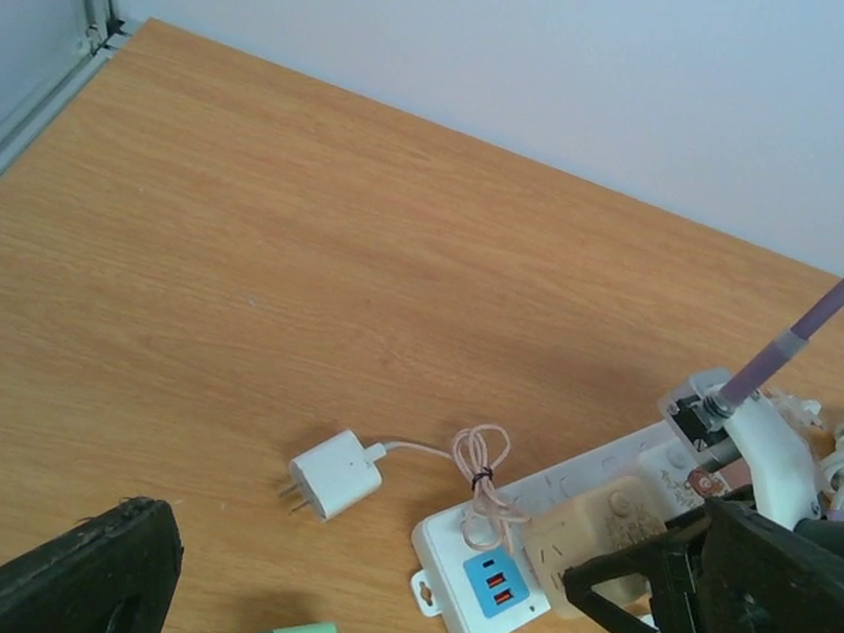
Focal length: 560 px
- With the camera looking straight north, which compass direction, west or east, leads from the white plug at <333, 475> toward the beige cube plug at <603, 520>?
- east
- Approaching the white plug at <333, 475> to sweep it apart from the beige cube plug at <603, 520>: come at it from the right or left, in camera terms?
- right
